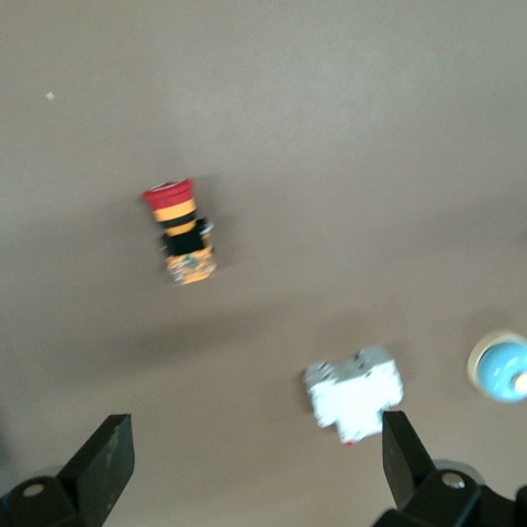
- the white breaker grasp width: 82 mm
